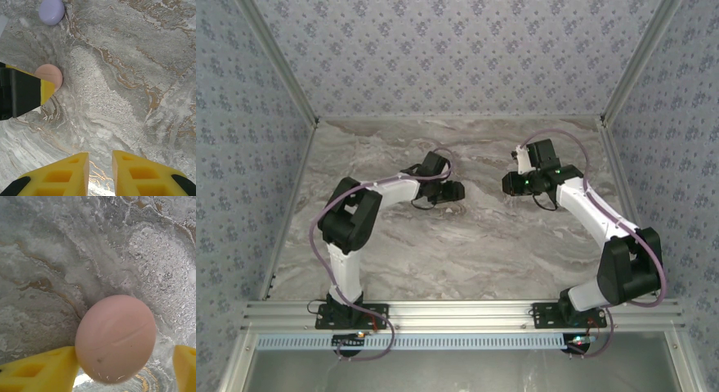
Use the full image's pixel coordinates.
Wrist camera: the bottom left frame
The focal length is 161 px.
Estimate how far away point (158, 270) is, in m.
0.12
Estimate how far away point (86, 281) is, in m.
0.09
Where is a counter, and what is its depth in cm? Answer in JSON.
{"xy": [193, 257], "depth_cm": 13.1}
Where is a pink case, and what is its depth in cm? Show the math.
Position in the image: (116, 337)
Edge pixels: (101, 382), (129, 296)
Apparent size = √((129 - 101)² + (382 - 296)²) = 90 px
True size ≈ 4.5 cm
Depth = focal length × true size / apparent size = 161 × 4.5 / 90 = 8.1 cm
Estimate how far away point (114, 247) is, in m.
0.10
